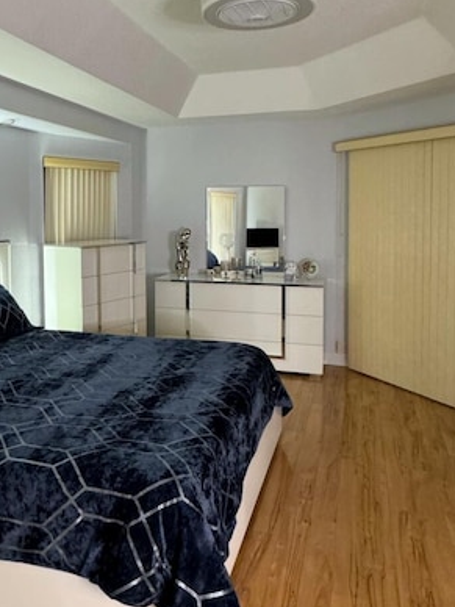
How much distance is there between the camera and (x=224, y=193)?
5.30 metres

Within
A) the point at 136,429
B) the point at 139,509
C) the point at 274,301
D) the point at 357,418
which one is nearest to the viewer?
the point at 139,509

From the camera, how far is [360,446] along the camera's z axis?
3619 millimetres

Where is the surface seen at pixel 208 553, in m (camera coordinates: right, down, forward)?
(-0.07, 0.73, 1.80)

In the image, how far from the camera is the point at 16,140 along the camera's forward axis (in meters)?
3.94

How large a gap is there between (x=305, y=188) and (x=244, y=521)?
3273 mm

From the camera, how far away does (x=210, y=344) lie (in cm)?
339

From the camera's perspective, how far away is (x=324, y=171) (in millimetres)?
5032

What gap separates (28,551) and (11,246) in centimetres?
261

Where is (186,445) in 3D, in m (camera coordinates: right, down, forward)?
(-0.16, 0.49, 2.09)

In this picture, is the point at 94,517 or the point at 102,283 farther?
the point at 102,283

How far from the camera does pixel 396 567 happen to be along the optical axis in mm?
2502

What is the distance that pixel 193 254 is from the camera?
545 cm

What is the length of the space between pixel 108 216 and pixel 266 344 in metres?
1.87

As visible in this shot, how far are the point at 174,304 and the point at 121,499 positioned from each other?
3.38 metres

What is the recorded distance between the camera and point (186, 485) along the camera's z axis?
1.87 m

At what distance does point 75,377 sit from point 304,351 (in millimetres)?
2513

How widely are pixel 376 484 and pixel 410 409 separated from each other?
124 cm

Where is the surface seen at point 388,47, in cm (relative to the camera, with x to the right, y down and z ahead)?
(100, -163, 344)

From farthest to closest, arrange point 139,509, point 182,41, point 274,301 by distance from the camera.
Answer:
point 274,301 → point 182,41 → point 139,509

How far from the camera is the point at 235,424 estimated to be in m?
2.44

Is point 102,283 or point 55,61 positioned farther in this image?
point 102,283

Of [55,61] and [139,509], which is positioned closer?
[139,509]
